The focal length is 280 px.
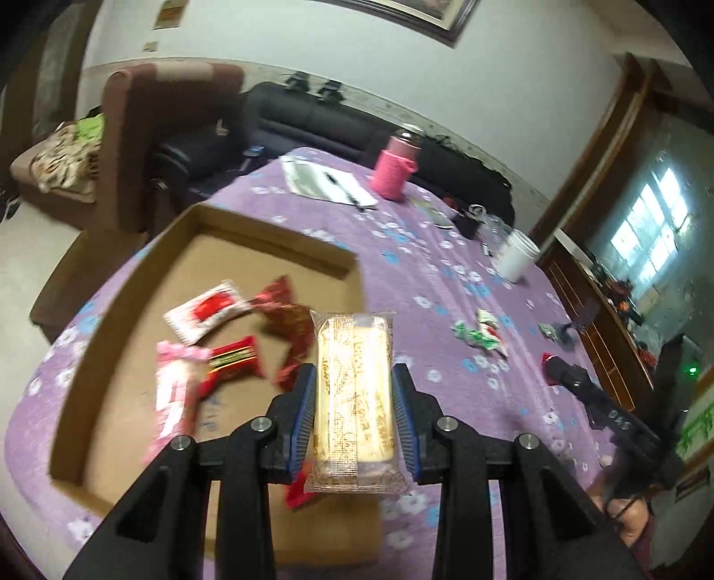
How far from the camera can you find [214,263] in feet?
0.850

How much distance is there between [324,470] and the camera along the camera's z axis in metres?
0.086

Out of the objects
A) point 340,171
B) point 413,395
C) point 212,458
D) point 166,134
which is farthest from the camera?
point 166,134

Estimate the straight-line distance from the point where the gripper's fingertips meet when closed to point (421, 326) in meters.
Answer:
0.226

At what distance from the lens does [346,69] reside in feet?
4.037

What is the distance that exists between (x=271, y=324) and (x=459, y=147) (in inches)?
70.01

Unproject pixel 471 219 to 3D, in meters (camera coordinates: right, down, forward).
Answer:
(0.296, -0.203, 0.635)

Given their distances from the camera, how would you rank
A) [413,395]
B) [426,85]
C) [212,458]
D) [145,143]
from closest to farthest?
[212,458] → [413,395] → [145,143] → [426,85]

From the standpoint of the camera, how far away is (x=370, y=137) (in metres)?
1.325

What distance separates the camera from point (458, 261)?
50.8cm

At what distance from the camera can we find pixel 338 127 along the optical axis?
128.8cm

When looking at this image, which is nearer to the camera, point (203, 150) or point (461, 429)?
point (461, 429)

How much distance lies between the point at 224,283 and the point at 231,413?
12.0cm

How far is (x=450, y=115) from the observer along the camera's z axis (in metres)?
1.367

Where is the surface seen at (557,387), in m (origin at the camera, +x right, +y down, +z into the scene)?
(0.366, 0.159, 0.377)

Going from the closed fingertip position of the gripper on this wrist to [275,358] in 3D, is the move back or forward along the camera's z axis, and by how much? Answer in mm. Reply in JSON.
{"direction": "forward", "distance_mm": 88}

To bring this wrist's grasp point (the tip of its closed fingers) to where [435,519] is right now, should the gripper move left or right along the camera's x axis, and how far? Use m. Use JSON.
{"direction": "right", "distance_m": 0.069}

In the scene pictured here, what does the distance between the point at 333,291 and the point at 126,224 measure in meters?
1.335

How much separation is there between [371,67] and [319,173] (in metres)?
1.325

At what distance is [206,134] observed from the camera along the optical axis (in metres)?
1.087

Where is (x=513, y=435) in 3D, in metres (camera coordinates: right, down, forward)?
(0.195, 0.167, 0.265)

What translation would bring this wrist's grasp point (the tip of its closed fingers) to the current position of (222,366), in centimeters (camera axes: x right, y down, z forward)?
(-9.4, 1.3, 4.5)

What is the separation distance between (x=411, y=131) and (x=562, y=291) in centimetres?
122.4

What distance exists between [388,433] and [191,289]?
0.717 ft

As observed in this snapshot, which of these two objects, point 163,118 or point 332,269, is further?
point 163,118

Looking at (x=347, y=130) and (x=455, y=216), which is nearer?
(x=455, y=216)

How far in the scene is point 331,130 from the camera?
129.3 centimetres
